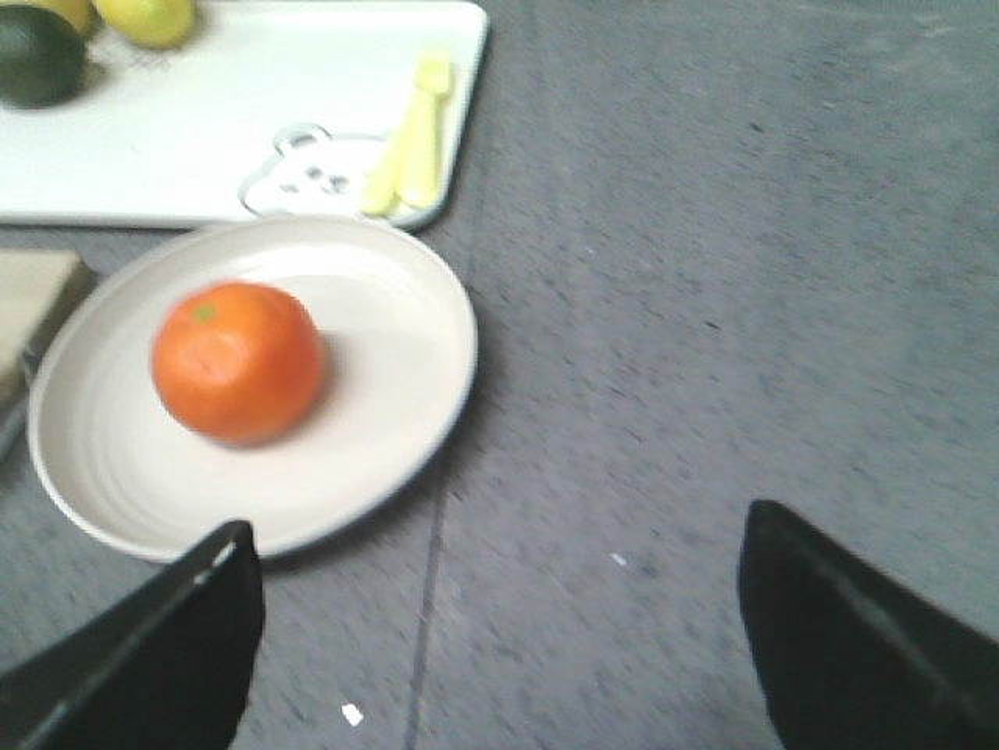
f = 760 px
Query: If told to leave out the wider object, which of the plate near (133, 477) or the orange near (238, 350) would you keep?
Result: the orange
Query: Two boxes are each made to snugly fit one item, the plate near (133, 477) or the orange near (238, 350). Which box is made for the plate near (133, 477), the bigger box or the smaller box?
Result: the bigger box
